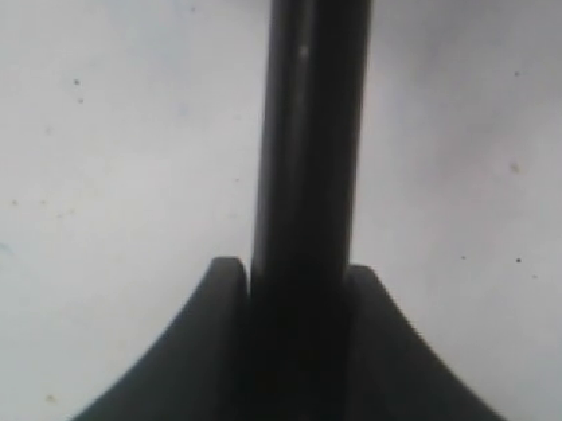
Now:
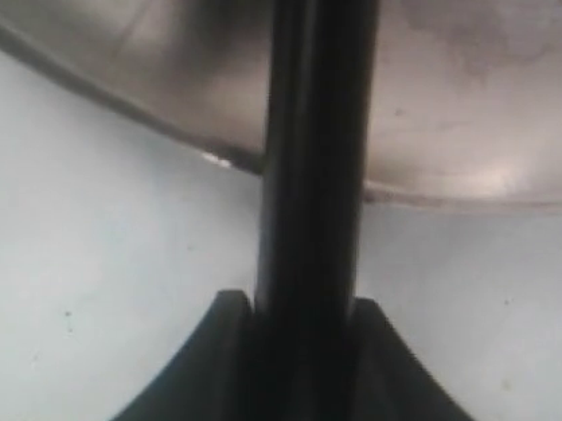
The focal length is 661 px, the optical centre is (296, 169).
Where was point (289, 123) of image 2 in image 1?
moved
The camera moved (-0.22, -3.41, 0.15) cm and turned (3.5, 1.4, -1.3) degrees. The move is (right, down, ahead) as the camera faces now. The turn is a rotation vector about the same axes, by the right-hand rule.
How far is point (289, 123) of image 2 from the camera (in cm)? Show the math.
In image 1: it moved, so can't triangulate
Depth ≈ 9.6 cm
